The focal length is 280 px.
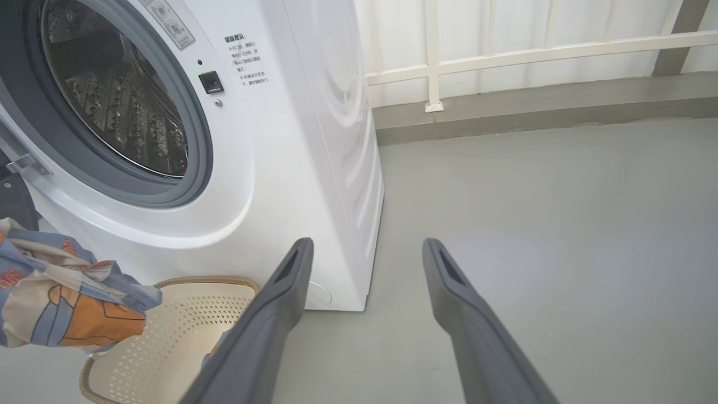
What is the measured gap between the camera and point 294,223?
39.6 cm

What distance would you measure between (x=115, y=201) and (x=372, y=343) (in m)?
0.503

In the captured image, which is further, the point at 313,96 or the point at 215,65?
the point at 313,96

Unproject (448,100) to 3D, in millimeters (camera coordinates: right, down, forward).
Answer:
(370, -417, 1185)

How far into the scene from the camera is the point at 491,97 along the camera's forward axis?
3.704 feet

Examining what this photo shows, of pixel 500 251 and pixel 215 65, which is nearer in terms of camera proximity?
pixel 215 65

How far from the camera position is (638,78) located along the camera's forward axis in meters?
1.023

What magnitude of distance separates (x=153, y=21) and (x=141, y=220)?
34.4cm

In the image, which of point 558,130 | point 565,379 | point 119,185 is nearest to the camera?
point 565,379

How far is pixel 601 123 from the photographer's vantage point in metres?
0.930

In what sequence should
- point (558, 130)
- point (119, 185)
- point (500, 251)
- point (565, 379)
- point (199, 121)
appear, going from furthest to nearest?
point (558, 130) > point (500, 251) > point (119, 185) > point (565, 379) > point (199, 121)

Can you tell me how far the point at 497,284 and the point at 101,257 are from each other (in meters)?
0.793

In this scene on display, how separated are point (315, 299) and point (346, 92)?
1.211ft

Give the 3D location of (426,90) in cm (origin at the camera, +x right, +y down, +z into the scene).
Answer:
(26.7, -44.4, 113.8)

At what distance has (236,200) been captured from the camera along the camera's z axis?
402 millimetres

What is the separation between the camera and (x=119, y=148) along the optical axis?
0.487 m

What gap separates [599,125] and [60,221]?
4.783 feet

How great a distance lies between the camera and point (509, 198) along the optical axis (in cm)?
73.1

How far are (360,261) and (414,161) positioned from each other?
55.4cm

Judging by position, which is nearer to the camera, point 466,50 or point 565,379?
point 565,379

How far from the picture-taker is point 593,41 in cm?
91.3

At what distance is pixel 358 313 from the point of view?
548mm

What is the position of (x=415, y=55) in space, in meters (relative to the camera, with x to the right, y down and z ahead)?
(0.203, -0.533, 1.034)
